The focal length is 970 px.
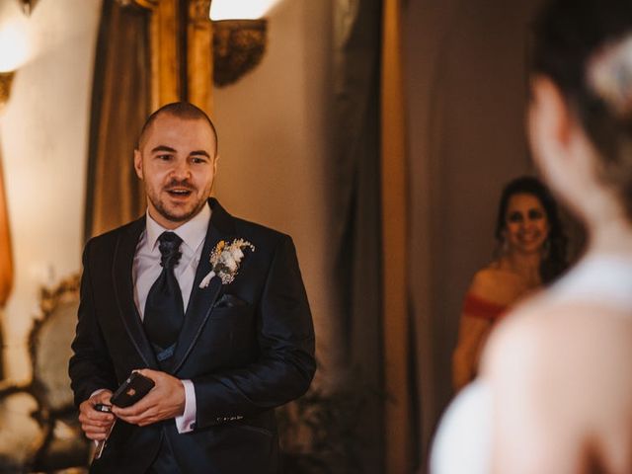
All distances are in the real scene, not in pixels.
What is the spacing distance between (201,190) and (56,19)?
5.86 feet

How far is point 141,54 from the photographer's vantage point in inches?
164

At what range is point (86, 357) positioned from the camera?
2.65m

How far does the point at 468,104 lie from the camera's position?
443 centimetres

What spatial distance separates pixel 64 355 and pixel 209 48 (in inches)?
56.7

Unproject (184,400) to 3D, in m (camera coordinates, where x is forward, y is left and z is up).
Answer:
(2.43, 0.33, -0.41)

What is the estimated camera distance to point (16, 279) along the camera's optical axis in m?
4.03

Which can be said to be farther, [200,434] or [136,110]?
[136,110]

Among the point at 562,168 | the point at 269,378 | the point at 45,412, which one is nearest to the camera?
the point at 562,168

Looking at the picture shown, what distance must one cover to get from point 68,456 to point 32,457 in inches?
5.8

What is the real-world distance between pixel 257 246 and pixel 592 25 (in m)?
1.76

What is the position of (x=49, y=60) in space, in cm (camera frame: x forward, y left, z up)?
(405, 111, 73)

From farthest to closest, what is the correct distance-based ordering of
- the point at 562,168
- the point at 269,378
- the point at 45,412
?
the point at 45,412 > the point at 269,378 > the point at 562,168

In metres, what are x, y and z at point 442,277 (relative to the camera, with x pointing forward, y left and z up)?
(4.46, -0.58, -0.19)

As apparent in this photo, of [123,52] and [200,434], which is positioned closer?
[200,434]

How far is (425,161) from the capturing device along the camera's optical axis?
4430 millimetres

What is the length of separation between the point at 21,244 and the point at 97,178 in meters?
0.42

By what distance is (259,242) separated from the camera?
2635mm

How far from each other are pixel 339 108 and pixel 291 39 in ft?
1.24

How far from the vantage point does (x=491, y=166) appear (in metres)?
4.43

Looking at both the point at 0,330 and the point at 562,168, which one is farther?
the point at 0,330

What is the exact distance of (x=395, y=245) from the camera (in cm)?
419

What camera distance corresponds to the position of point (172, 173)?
8.55 feet
